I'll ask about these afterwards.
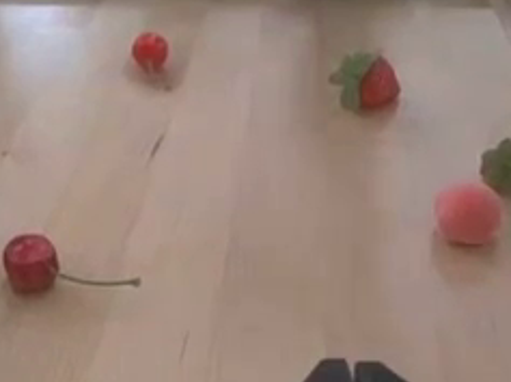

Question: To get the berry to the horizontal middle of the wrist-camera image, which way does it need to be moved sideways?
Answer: Left.

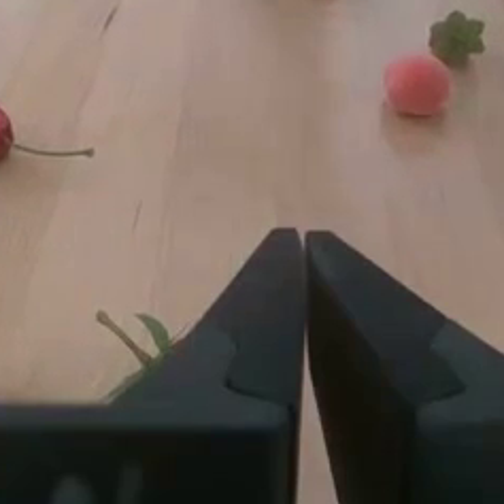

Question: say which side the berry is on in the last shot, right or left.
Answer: Right.

